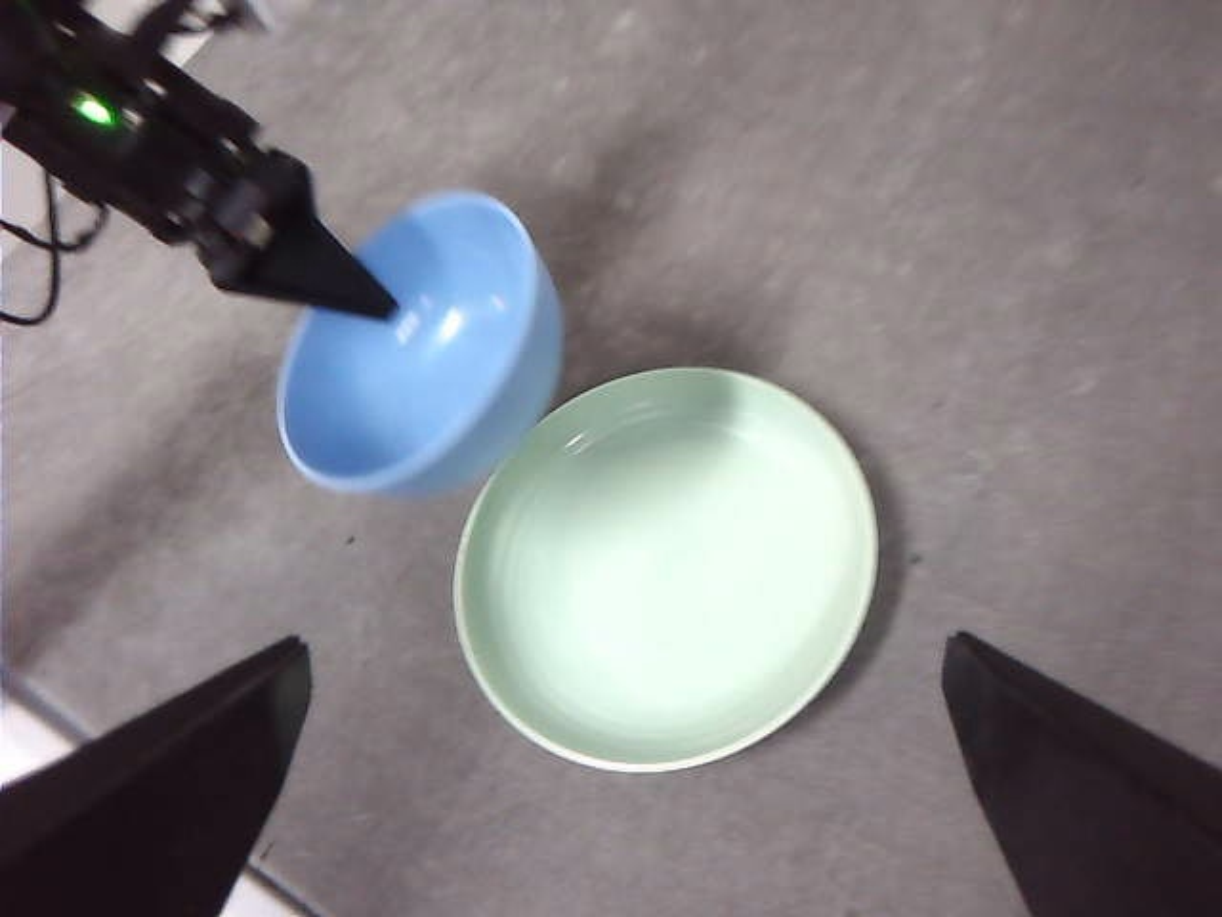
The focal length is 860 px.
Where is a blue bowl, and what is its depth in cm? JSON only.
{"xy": [421, 344], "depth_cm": 42.0}
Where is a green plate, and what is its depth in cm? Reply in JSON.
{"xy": [667, 568], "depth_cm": 41.5}
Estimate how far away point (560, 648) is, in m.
0.41
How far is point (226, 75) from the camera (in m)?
0.78
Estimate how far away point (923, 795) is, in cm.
34.4
